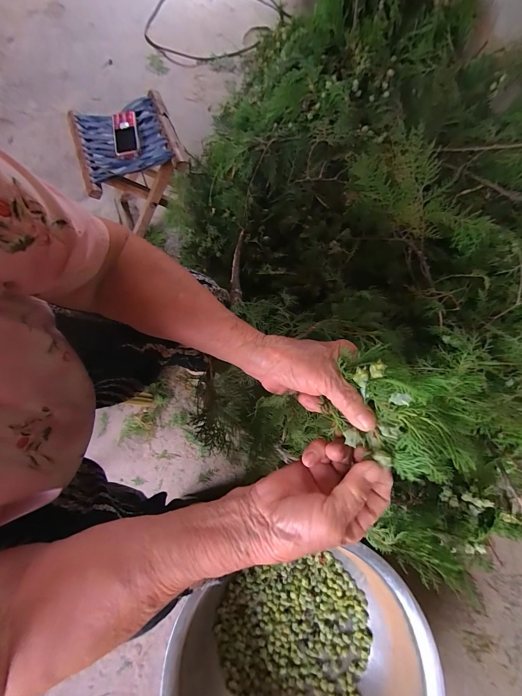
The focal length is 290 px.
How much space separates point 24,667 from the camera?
0.189 meters

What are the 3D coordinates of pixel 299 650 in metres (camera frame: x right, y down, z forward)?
(0.078, 0.612, 0.586)

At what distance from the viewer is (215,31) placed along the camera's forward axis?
1.060m

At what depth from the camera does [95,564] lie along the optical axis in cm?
21.6

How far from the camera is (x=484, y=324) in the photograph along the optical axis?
500mm

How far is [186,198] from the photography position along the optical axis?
29.80 inches

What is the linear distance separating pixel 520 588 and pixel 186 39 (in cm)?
192.6

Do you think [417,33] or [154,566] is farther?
[417,33]

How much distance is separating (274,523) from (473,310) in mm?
516

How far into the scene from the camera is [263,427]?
0.323 meters

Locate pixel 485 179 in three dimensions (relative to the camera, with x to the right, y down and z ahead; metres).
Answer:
(0.489, -0.366, 0.630)

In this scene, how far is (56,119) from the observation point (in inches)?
40.01

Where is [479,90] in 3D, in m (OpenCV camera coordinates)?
(0.513, -0.605, 0.680)

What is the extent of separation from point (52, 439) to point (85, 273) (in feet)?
0.653

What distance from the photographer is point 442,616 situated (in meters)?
0.613

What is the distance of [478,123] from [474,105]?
158 millimetres

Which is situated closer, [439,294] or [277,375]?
[277,375]

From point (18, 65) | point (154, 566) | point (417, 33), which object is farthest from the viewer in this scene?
point (18, 65)

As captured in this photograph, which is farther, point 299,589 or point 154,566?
point 299,589

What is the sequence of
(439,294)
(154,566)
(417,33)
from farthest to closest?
(417,33), (439,294), (154,566)

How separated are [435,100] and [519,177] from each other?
11.00 inches

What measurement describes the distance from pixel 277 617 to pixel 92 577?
1.894 feet

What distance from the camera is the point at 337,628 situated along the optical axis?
60.0cm
